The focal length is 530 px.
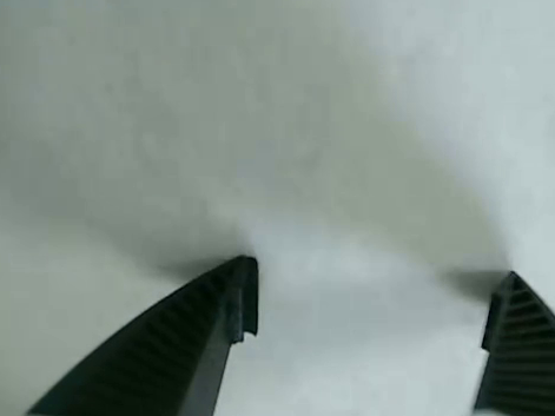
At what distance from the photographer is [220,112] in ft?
0.34

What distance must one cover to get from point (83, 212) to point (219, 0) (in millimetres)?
52

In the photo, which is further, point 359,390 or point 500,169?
point 359,390

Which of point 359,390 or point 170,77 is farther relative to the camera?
point 359,390

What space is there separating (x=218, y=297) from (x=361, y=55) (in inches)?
2.17

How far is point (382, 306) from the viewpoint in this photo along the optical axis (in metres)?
0.12

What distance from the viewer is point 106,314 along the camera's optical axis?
0.404ft

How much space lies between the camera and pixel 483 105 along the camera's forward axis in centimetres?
10.1

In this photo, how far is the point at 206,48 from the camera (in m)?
0.10

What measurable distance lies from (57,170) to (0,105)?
1.6cm

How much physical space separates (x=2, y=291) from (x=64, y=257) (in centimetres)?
1.8

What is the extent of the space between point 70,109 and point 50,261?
35 millimetres

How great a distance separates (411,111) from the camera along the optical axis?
102 millimetres

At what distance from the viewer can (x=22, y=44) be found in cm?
9.8

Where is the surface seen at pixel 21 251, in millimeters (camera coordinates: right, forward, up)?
(-55, 117, -9)

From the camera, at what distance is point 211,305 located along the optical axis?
0.11 m

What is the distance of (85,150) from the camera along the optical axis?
0.11m

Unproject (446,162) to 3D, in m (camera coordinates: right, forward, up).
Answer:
(0.034, 0.106, 0.009)

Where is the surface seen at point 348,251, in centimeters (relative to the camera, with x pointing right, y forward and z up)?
(1.5, 11.5, -0.9)
